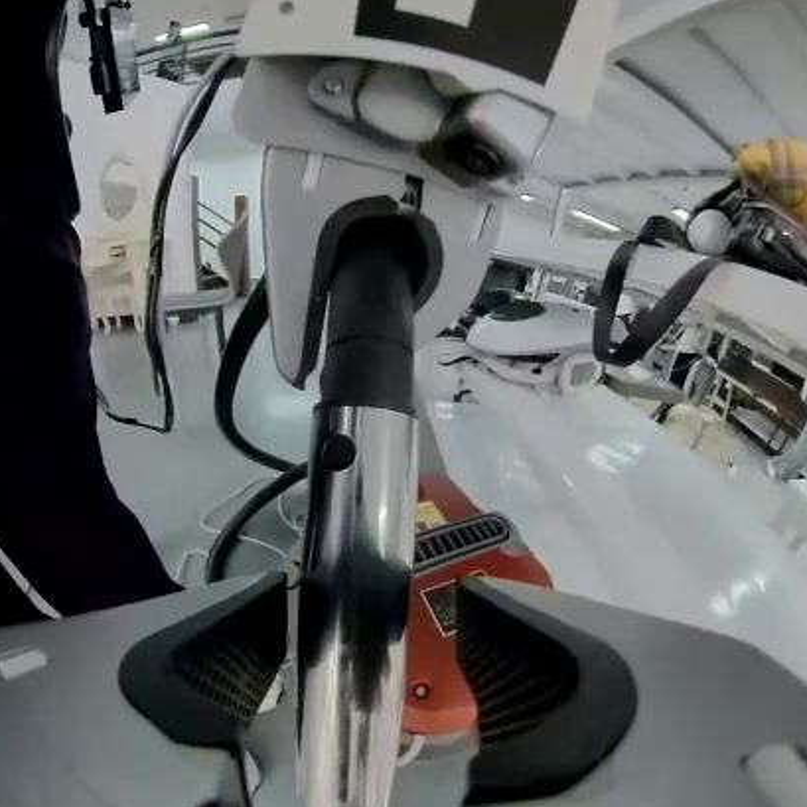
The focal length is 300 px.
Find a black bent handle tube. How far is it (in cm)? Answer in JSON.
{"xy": [367, 369], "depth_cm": 8.9}
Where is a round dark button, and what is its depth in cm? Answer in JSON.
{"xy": [338, 456], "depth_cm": 9.8}
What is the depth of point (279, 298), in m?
0.111
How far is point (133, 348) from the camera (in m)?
1.824
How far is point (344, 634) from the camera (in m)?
0.087
